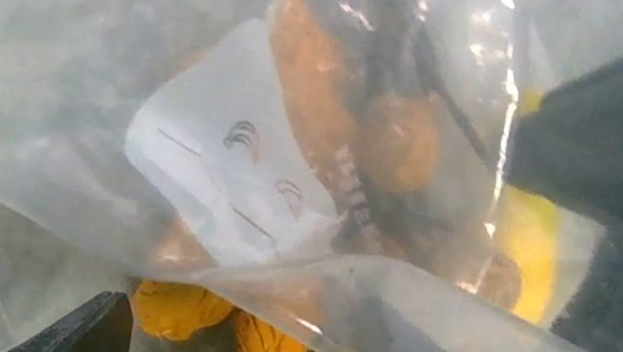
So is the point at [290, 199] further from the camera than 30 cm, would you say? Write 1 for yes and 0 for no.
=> 0
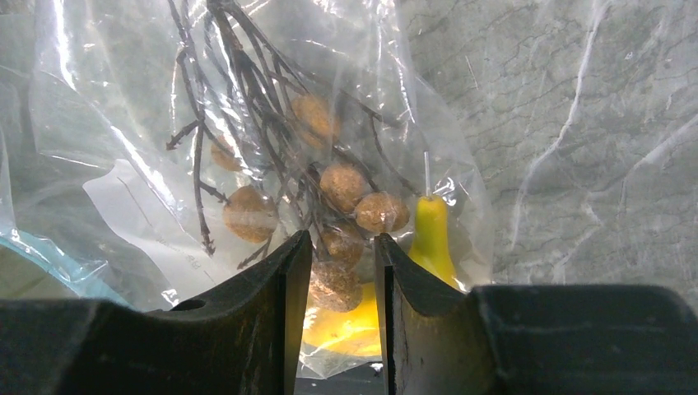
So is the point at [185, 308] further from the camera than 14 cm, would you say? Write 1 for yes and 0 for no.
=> 0
